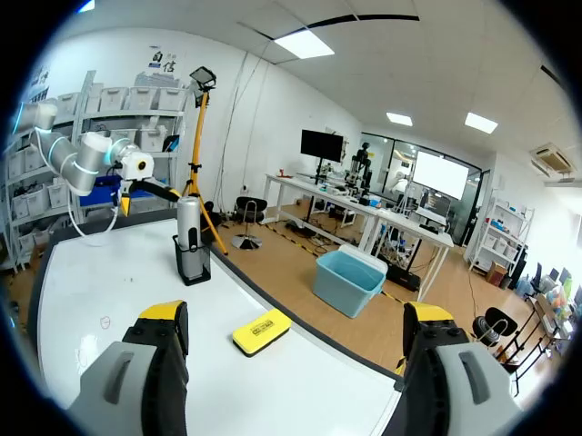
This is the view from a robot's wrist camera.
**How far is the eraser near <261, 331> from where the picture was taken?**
About 0.9 ft from the camera.

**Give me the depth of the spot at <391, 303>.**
It's about 5.2 ft away.

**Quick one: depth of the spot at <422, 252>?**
10.2 ft or so.

